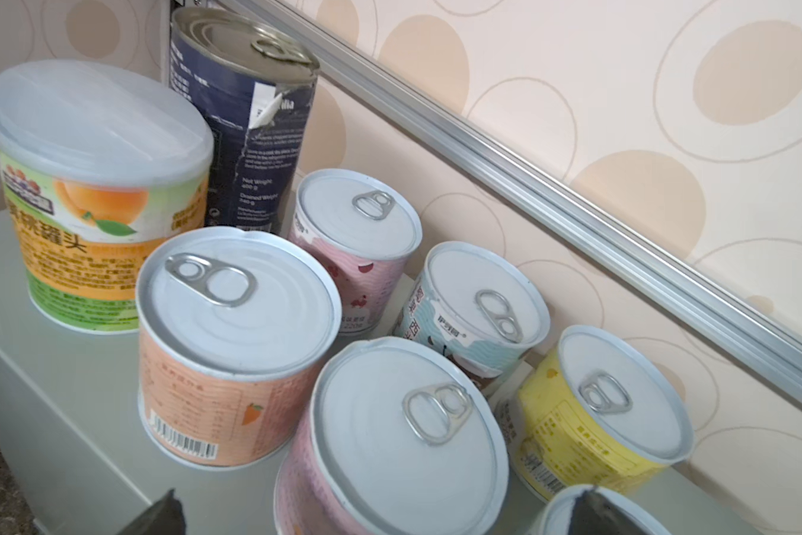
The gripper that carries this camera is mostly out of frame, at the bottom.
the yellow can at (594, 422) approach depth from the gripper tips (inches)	2.9
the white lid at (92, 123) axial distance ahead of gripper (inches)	3.8
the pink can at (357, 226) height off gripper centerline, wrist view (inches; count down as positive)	-0.7
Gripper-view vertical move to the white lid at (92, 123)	up
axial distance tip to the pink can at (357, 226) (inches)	5.8
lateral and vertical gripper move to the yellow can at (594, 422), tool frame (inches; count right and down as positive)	(3.9, 1.8)
